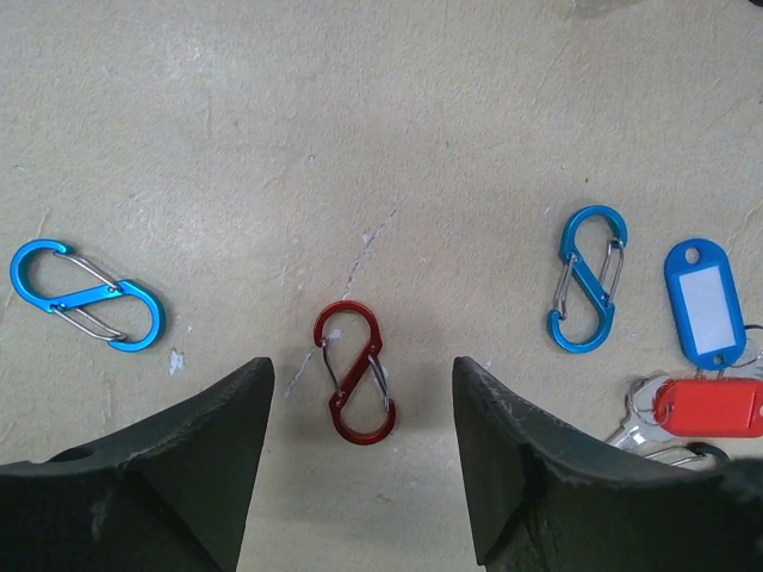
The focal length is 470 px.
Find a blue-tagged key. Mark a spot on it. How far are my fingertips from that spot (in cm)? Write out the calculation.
Where the fingertips would meet: at (361, 368), depth ~ 14.8 cm
Blue-tagged key: at (698, 268), depth ~ 16.4 cm
Ahead = object depth - fingertip depth = 16.4 - 14.8 = 1.6 cm
Right of the fingertips ~ 11.9 cm
Down from the fingertips ~ -3.2 cm
Straight-line distance = sqrt(ahead**2 + right**2 + down**2) = sqrt(1.6**2 + 11.9**2 + (-3.2)**2) = 12.4 cm
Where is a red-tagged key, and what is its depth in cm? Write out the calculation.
Pixel: (693, 408)
Edges: (708, 379), (708, 436)
Apparent span = 436 - 379 = 57 px
Physical span ~ 2.2 cm
Depth = focal length * physical span / apparent span = 470 * 2.2 / 57 = 18.1 cm
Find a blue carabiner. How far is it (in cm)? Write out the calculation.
Pixel: (576, 267)
Edges: (574, 351), (600, 206)
Apparent span = sqrt((600 - 574)**2 + (351 - 206)**2) = 147 px
Physical span ~ 5.1 cm
Depth = focal length * physical span / apparent span = 470 * 5.1 / 147 = 16.3 cm
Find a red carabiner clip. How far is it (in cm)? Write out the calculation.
Pixel: (366, 360)
Edges: (339, 302), (371, 444)
Apparent span = sqrt((371 - 339)**2 + (444 - 302)**2) = 146 px
Physical span ~ 5.2 cm
Depth = focal length * physical span / apparent span = 470 * 5.2 / 146 = 16.7 cm
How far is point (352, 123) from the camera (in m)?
0.155
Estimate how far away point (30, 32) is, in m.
0.147
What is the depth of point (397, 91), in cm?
15.5
